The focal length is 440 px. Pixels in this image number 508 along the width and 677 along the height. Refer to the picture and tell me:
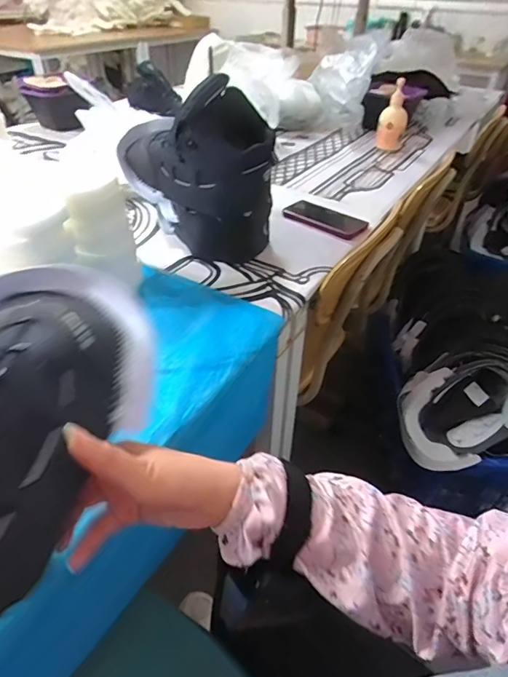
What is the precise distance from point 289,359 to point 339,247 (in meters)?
0.230

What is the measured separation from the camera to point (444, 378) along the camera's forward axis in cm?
86.0

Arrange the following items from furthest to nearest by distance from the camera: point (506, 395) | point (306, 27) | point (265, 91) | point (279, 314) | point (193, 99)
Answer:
point (306, 27), point (265, 91), point (506, 395), point (279, 314), point (193, 99)

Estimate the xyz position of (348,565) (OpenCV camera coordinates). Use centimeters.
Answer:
(7.0, 16.8, 32.6)

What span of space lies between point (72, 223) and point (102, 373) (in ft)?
1.041

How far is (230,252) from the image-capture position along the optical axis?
74.2 cm

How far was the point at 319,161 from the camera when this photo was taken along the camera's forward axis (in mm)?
1104

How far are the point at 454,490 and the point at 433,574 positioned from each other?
2.631 ft

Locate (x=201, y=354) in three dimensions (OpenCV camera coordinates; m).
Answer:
(-0.071, 0.021, 0.594)

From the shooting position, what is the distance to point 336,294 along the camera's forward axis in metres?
0.771

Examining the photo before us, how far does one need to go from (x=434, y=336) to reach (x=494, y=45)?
1.091 m

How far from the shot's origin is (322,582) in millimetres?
327

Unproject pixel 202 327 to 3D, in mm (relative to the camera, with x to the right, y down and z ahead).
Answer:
(-74, -16, 636)

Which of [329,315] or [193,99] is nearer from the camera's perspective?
[193,99]

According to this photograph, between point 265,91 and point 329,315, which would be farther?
point 265,91

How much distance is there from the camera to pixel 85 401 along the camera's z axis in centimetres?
30.0

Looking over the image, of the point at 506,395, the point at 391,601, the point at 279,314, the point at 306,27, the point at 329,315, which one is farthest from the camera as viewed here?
the point at 306,27

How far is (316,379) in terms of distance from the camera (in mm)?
901

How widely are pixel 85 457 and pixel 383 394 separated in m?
1.177

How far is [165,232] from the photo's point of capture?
2.727 feet

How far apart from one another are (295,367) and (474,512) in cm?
66.1

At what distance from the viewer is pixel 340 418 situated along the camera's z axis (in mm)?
1356

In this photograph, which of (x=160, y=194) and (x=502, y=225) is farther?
(x=502, y=225)
